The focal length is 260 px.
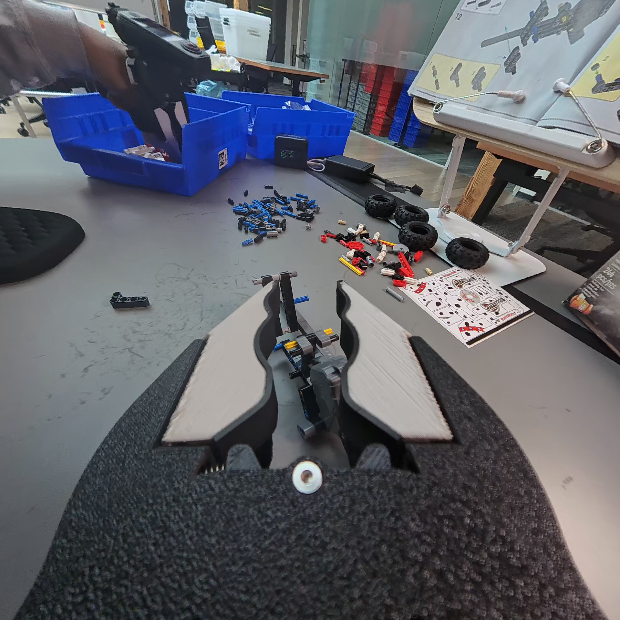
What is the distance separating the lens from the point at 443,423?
0.066 meters

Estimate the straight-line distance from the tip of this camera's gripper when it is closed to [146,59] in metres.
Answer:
0.443

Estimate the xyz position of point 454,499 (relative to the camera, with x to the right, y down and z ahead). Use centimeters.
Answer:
(2.7, 3.6, 4.9)

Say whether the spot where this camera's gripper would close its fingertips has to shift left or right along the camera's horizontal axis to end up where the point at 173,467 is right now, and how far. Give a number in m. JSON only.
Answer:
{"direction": "left", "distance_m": 0.030}

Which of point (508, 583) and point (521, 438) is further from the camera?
point (521, 438)

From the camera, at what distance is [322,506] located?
48 mm

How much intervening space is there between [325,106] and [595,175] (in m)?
0.706

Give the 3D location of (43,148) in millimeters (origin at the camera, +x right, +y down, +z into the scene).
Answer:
(-518, -314, 506)

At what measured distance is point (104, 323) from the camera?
23.2 cm

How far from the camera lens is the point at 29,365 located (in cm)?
19.6

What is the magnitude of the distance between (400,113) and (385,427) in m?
5.569

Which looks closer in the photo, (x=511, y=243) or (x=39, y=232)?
(x=39, y=232)

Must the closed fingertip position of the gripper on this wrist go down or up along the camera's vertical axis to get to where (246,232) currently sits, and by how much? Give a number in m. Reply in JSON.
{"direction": "up", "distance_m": 0.097}

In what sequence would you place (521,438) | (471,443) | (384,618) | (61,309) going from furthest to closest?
(61,309)
(521,438)
(471,443)
(384,618)

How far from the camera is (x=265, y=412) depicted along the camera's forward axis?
0.231 feet

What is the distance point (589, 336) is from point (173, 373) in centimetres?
42.7

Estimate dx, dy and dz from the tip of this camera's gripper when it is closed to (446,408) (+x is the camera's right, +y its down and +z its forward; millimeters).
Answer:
(37, 41, -83)

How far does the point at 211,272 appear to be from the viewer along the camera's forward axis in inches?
11.93

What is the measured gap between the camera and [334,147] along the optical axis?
0.711 metres

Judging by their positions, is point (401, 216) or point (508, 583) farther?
point (401, 216)

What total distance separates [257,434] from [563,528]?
0.221 meters

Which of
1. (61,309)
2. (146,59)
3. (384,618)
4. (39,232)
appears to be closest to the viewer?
(384,618)

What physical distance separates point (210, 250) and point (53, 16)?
13.34 inches

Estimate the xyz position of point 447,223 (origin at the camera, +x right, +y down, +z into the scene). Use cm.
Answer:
(24.8, -15.5, 46.8)

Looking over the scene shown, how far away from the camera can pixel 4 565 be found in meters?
0.124

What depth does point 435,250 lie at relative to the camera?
0.403 metres

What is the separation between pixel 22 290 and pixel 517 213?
3550 mm
